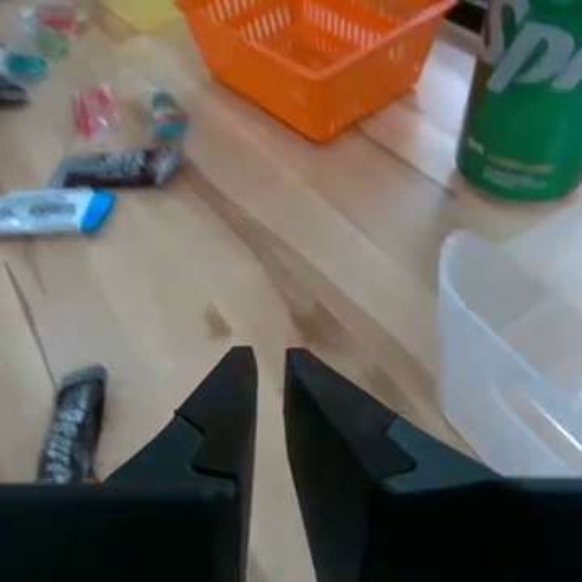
> What side-to-side motion aligns the claw with the dark mini bar at 73,424 in centimeters? A rough figure will do. Positive means right.
-8
> Could you estimate how far the dark mini bar at 73,424 is from the camera in centimeters? A rough figure will do.
22
